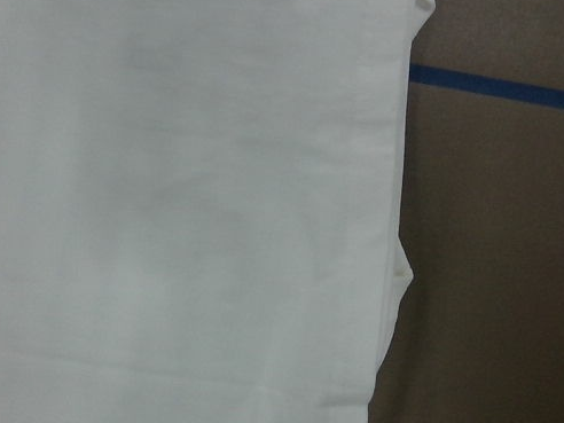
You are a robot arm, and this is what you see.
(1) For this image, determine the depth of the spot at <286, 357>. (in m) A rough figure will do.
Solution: That's 0.27 metres.
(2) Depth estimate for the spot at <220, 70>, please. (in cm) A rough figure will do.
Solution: 28 centimetres, roughly.
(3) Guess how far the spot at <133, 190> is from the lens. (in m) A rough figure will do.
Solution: The camera is 0.28 metres from the spot at <133, 190>.
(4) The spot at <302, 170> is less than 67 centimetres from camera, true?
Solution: yes
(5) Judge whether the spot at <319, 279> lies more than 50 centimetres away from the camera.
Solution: no
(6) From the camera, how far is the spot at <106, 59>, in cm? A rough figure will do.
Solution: The spot at <106, 59> sits about 29 centimetres away.
